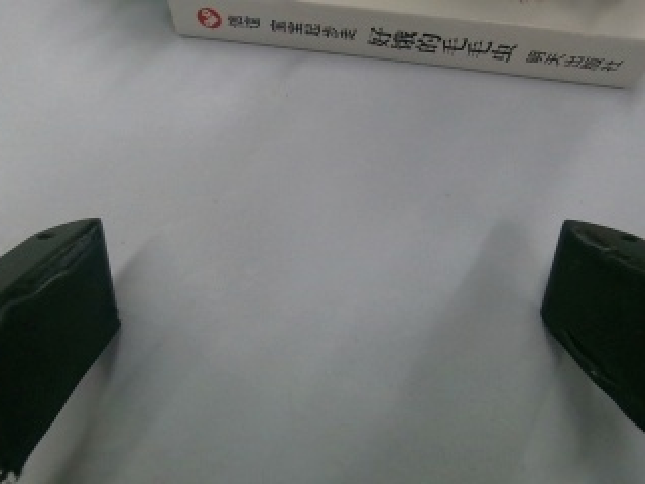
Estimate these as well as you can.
(1) camera to the spot at (629, 99) distance pls
In m, please. Number only.
Solution: 0.125
(2) Where in the image can you see a book?
Solution: (436, 35)
(3) Depth to the spot at (353, 134), please. In m, please. Number only.
Solution: 0.114
